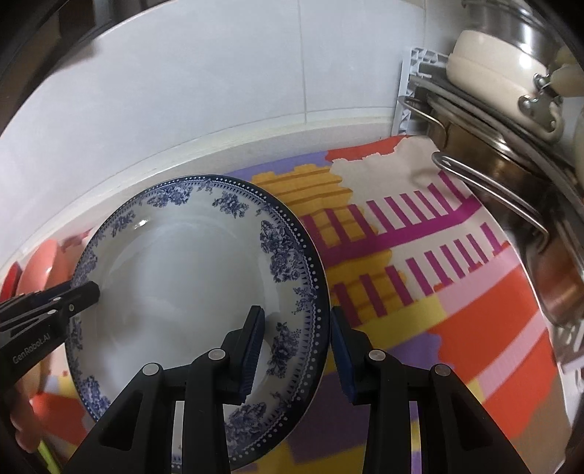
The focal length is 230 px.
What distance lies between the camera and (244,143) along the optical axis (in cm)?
24.9

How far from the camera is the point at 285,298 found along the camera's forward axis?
117 mm

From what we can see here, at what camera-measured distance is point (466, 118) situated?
0.507 ft

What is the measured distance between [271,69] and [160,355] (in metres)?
0.277

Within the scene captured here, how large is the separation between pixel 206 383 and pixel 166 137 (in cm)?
26.1

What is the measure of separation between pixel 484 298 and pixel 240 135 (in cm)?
31.6

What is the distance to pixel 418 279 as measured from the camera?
17.1cm

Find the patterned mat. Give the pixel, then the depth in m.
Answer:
(440,293), 0.160 m

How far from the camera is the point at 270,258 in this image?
12.9 centimetres

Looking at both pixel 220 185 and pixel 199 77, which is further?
pixel 199 77

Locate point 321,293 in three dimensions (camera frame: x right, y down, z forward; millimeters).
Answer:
(15, 28, 111)

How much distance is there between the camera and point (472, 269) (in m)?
0.170

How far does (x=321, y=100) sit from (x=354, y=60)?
71mm

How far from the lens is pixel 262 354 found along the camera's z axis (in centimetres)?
10.5

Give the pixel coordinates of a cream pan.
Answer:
(487, 60)

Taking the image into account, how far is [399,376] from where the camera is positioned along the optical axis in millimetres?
58

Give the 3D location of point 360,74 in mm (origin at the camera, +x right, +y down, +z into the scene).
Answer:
(85, -210, 225)

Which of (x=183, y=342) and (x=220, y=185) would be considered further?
(x=220, y=185)

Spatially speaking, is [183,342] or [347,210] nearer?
[183,342]
